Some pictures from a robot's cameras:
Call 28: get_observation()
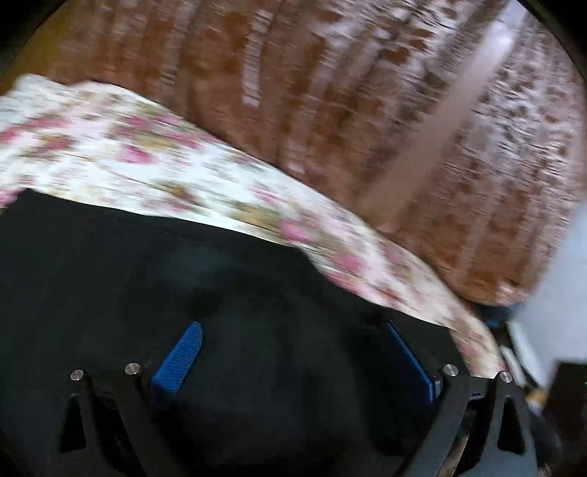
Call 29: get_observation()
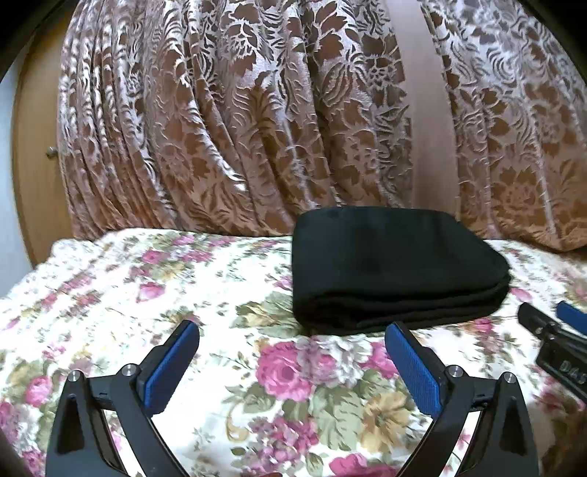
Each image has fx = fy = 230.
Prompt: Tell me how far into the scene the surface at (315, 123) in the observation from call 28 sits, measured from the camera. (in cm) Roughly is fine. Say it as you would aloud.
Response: Forty-four centimetres.

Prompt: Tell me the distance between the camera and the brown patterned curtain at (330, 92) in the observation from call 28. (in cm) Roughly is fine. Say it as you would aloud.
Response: Thirty-eight centimetres.

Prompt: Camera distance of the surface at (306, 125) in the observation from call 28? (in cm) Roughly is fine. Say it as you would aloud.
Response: Forty-four centimetres.

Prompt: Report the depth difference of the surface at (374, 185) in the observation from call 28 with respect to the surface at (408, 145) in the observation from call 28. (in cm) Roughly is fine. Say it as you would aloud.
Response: Nine centimetres.

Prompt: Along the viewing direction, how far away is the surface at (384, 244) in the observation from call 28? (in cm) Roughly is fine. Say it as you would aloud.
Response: Fifty-four centimetres.

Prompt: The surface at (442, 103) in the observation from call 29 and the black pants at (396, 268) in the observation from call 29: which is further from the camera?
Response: The surface at (442, 103) in the observation from call 29.

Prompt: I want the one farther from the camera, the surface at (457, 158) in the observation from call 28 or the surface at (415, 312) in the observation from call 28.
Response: The surface at (457, 158) in the observation from call 28.

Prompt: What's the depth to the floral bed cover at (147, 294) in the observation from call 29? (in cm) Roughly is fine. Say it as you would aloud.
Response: Thirty centimetres.

